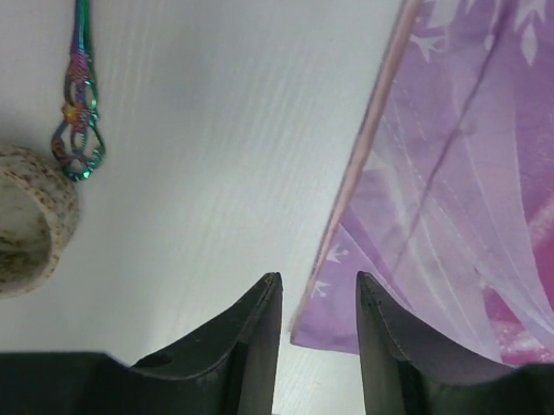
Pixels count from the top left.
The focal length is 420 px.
Straight-line from the fingertips, is the speckled cup at <11, 219> further than 30 cm away? True or false?
=> False.
Quick check: is the rainbow-coloured utensil at <78, 91> to the left of the end effector? True or false?
=> True.
The direction from the rainbow-coloured utensil at <78, 91> to the speckled cup at <11, 219> in the image: down or up?
=> down
If the gripper moves 20 cm straight forward, do its fingertips overshoot the position level with the rainbow-coloured utensil at <78, 91>? True or false?
=> True.
